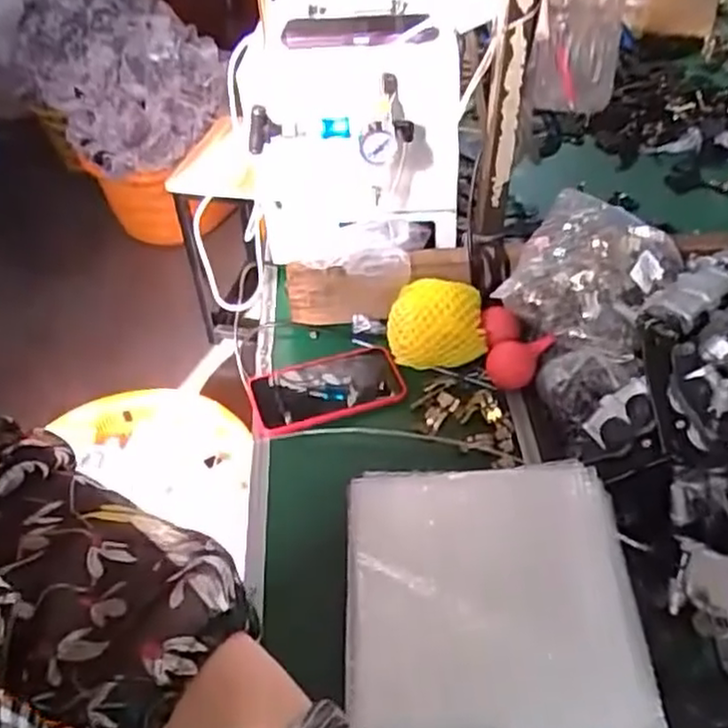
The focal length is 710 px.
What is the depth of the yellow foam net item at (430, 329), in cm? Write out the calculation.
Edges: (386, 330), (483, 330)
Real size ≈ 10.6 cm
Size in the image = 483 − 386 = 97 px
Depth = focal length × real size ÷ size in the image = 710 × 10.6 ÷ 97 = 77.6 cm
